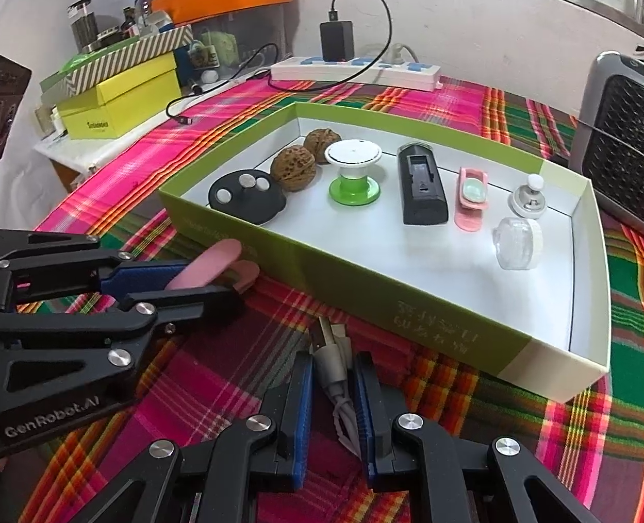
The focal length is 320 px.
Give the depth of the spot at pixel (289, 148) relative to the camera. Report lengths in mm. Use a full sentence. The range from the camera to the spot at pixel (289, 148) is 196 mm.
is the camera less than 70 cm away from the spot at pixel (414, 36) yes
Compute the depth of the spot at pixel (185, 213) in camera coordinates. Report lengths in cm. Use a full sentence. Measured from the camera, the spot at pixel (185, 213) is 16.6 cm away.
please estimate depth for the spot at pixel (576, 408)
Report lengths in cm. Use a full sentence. The z-distance from the camera to the spot at pixel (576, 408) is 9.6 cm.
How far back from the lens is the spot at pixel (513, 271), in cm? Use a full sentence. The range from the camera to the spot at pixel (513, 271) is 15.0 cm.
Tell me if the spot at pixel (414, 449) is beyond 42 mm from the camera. yes
